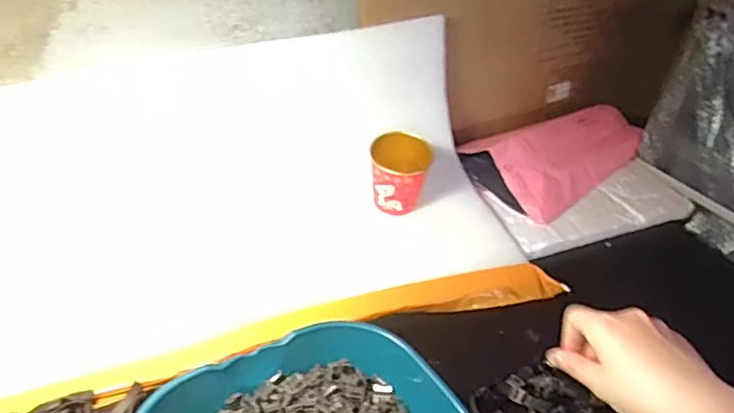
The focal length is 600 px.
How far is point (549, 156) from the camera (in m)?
0.759
